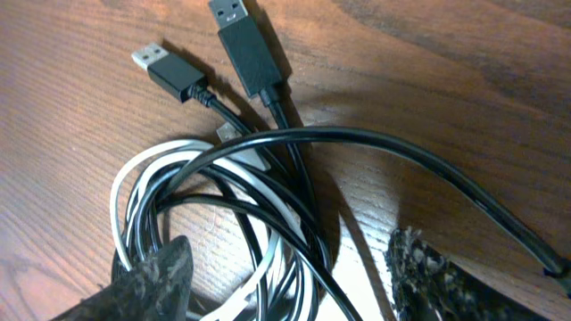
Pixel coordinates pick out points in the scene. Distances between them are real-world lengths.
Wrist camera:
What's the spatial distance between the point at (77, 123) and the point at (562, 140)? ~215 millimeters.
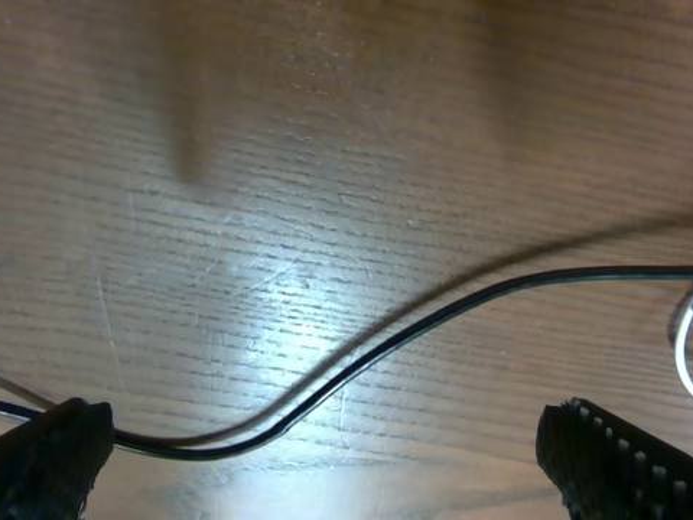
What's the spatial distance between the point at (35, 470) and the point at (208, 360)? ~101 millimeters.
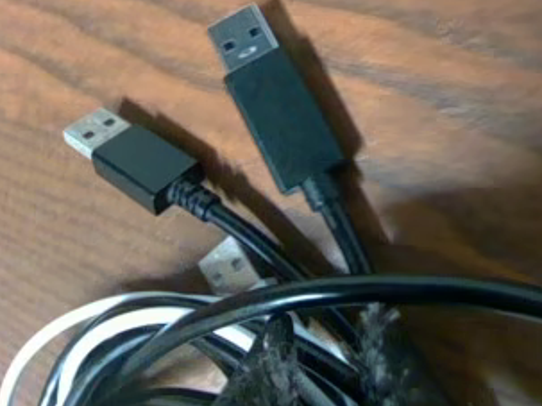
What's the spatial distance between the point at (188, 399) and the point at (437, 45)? ~92 millimeters.
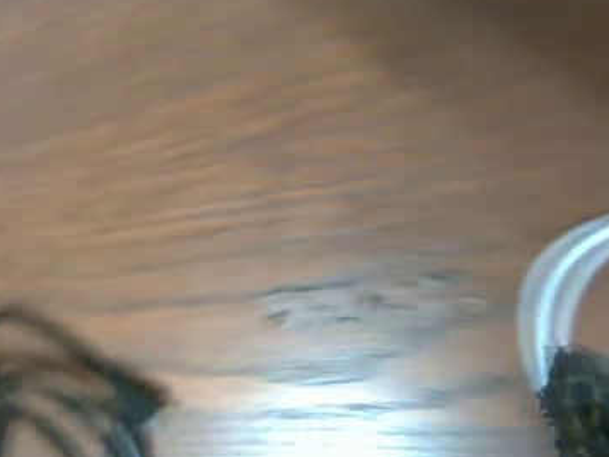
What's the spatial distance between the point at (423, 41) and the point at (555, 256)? ~85 millimeters.
